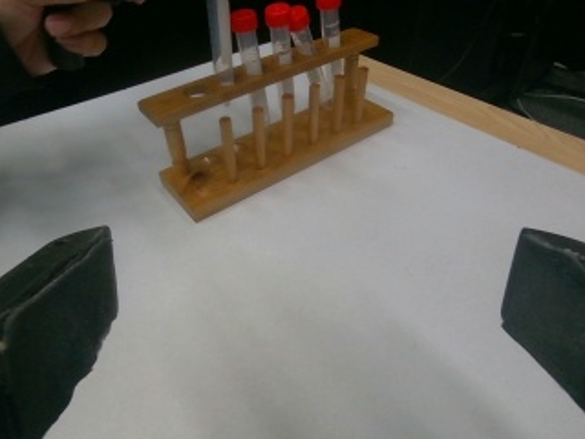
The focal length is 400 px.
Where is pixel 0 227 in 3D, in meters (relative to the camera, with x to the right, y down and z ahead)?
(-0.248, 0.007, 0.321)

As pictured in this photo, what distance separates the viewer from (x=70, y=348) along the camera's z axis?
69mm

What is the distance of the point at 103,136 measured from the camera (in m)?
0.429

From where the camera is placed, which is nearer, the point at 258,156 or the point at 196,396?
the point at 196,396

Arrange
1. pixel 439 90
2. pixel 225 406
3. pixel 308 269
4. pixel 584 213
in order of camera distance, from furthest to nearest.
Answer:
pixel 439 90 → pixel 584 213 → pixel 308 269 → pixel 225 406

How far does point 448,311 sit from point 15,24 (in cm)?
35.0

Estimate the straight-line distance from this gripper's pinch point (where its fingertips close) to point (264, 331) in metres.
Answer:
0.155

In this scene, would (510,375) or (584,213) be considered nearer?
(510,375)

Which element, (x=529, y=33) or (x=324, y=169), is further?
(x=529, y=33)

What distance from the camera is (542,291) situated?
8.1 cm

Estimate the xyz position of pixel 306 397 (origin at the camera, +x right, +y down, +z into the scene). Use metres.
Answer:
(0.007, 0.100, 0.222)

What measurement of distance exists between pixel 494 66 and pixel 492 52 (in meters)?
0.087

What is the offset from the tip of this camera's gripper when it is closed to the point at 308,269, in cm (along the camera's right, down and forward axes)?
(0.9, 3.0, 17.7)

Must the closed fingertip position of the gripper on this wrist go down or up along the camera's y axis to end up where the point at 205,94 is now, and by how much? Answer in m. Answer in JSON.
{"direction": "up", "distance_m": 0.109}

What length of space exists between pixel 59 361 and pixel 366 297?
22.6cm

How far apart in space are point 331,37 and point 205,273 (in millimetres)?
244

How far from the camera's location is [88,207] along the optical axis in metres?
0.342

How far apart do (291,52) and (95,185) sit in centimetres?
21.7

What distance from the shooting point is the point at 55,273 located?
0.066 meters

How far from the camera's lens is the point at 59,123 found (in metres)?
0.451

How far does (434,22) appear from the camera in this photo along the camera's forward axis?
4.601 feet

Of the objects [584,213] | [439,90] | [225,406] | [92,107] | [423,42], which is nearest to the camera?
[225,406]

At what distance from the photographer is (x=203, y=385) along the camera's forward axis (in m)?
0.227

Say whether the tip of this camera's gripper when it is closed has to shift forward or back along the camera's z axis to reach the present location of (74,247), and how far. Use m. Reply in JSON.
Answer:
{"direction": "back", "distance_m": 0.038}

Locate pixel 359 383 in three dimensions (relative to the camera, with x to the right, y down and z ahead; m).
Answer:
(0.038, 0.093, 0.228)

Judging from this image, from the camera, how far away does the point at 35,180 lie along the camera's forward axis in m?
0.370
